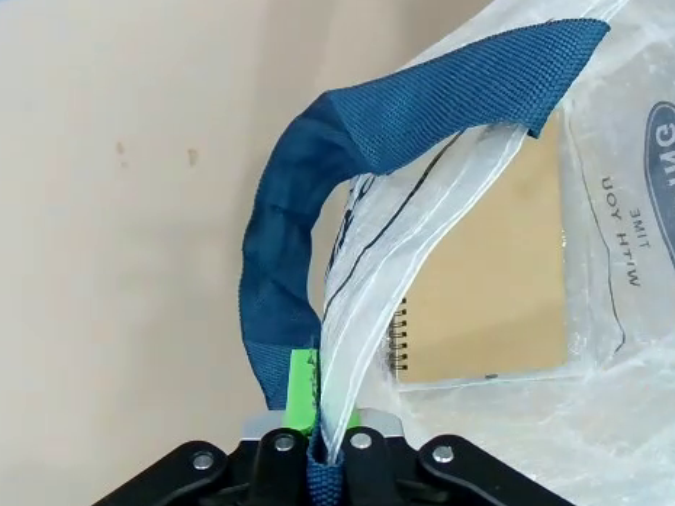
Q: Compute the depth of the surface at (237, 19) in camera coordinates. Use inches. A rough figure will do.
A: 15 in
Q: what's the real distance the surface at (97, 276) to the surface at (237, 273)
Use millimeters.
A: 111 mm
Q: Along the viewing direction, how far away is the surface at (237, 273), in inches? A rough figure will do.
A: 15 in
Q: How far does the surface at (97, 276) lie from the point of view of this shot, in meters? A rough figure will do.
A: 0.38 m
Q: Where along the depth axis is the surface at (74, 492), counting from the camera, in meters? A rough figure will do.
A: 0.37 m
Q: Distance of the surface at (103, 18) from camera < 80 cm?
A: yes
